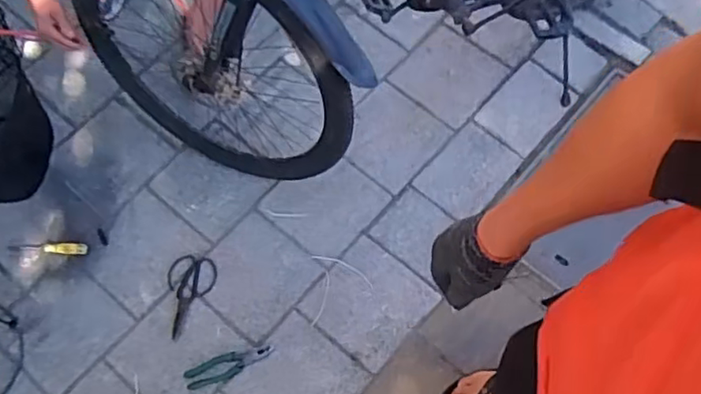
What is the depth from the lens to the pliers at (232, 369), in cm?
137.2
